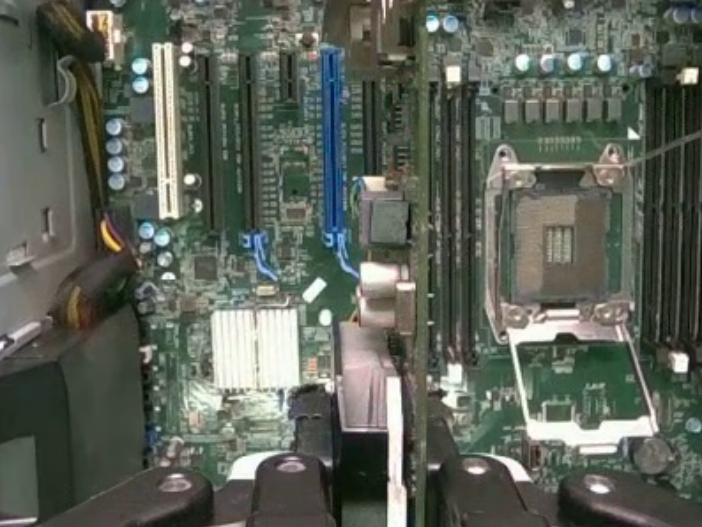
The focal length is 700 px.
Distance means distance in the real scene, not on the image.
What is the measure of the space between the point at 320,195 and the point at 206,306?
3.27 inches

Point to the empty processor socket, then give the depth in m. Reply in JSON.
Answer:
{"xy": [559, 241], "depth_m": 0.362}

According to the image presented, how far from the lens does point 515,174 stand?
0.354 meters

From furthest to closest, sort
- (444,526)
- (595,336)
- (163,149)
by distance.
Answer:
(595,336)
(163,149)
(444,526)

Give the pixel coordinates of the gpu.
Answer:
(375, 41)

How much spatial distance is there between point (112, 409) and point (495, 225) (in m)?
0.204

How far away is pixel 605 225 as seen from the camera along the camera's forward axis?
361 mm

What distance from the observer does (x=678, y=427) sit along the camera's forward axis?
383 millimetres

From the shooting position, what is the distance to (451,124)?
1.146 feet

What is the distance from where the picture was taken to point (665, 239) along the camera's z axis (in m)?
0.362

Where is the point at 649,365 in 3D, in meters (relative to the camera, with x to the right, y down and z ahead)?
(0.157, 0.053, 0.375)

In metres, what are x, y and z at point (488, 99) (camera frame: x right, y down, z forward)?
(0.070, -0.083, 0.350)

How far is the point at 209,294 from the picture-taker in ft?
1.185

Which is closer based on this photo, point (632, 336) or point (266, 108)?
point (266, 108)

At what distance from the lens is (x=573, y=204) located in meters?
0.359

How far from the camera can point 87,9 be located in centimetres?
33.5

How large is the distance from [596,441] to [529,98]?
0.167 metres

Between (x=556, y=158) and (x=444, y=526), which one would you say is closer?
(x=444, y=526)

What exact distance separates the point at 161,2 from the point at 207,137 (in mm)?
71
